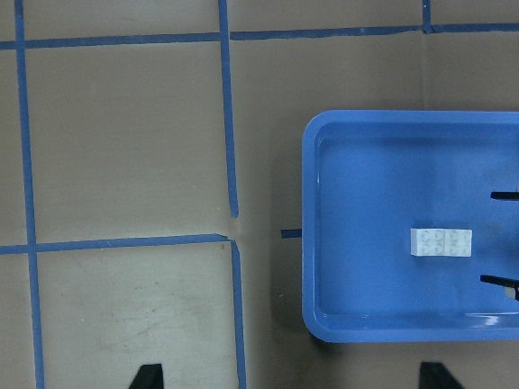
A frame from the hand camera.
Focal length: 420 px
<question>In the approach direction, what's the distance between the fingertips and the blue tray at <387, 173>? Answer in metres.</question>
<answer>0.359 meters</answer>
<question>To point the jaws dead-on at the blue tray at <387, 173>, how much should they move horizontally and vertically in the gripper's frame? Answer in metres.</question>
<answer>right 0.139 meters, then up 0.072 meters</answer>
